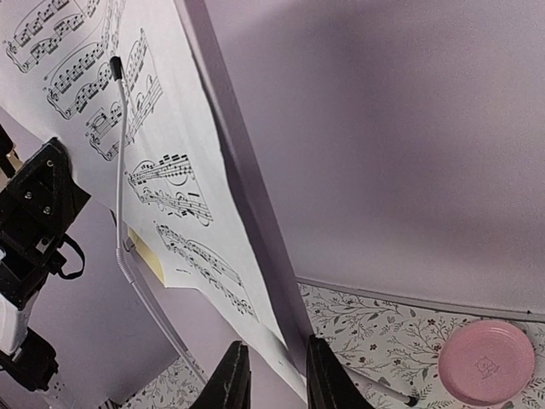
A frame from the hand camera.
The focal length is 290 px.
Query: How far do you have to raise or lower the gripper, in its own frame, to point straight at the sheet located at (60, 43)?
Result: It's 12.4 cm up.
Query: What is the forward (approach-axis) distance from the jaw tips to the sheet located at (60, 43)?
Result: The sheet: 10.0 cm.
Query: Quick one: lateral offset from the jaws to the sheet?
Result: It's 13.8 cm to the left.
